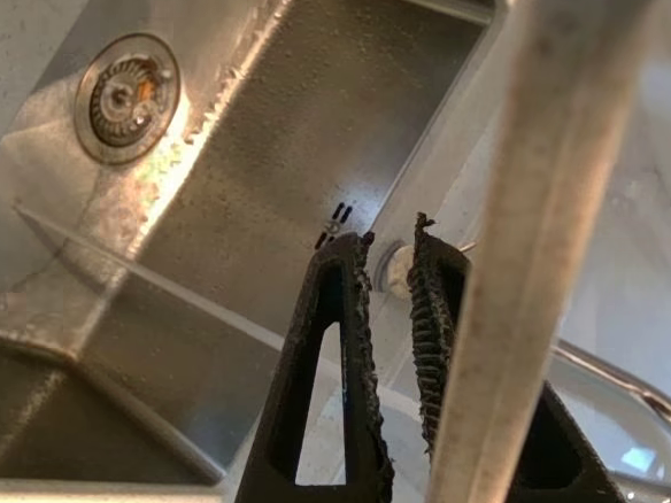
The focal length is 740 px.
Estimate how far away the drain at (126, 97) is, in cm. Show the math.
Real span ≈ 11.7 cm
Opposite edges: (96, 158), (156, 38)
Span in the image = √((156 − 96)² + (158 − 38)²) = 134 px
Depth = focal length × real span ÷ span in the image = 740 × 11.7 ÷ 134 = 64.6 cm
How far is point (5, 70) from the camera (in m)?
0.281
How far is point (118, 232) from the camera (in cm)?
70.1
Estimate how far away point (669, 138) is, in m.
0.734
